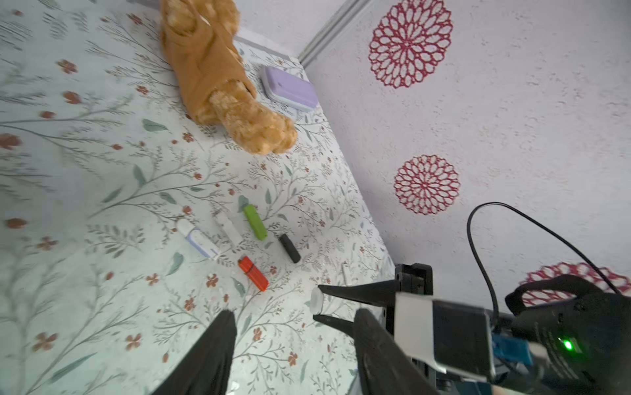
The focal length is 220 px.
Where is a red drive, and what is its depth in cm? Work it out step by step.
Position in the image: (250, 270)
Opposite edges: (240, 258), (266, 288)
Apparent size = sqrt((266 - 240)^2 + (288 - 258)^2) = 40 px
Actual size: about 5.9 cm
Depth = focal length * actual size / apparent size = 220 * 5.9 / 40 = 32.5 cm
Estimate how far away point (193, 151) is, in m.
0.347
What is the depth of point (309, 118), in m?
0.656
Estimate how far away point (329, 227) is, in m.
0.531
